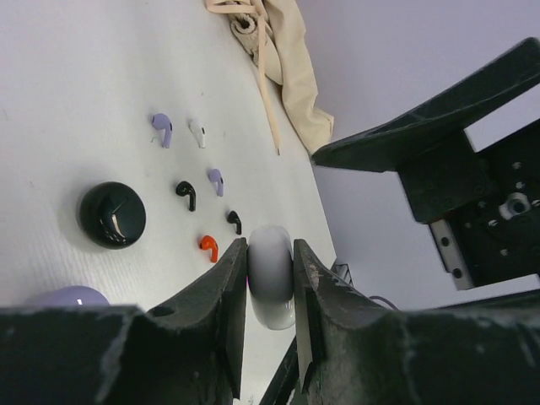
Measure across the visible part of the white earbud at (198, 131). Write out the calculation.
Physical size ≈ 3.2 cm
Edge pixels: (191, 119), (205, 144)
Apparent size = sqrt((205 - 191)^2 + (144 - 119)^2) = 29 px
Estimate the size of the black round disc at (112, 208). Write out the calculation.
Physical size ≈ 4.7 cm
Edge pixels: (112, 182), (112, 248)
Apparent size = 248 - 182 = 66 px
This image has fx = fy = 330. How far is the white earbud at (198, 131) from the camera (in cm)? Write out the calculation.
Depth = focal length * physical size / apparent size = 330 * 3.2 / 29 = 36.4 cm
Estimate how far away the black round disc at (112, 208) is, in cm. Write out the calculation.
Depth = focal length * physical size / apparent size = 330 * 4.7 / 66 = 23.5 cm
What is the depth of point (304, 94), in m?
0.66
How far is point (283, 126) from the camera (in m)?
0.66
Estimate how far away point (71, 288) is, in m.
0.20
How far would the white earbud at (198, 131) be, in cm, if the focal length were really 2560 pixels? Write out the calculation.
Depth = focal length * physical size / apparent size = 2560 * 3.2 / 29 = 282.5 cm
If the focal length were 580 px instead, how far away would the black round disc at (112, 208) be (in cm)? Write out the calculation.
Depth = focal length * physical size / apparent size = 580 * 4.7 / 66 = 41.3 cm
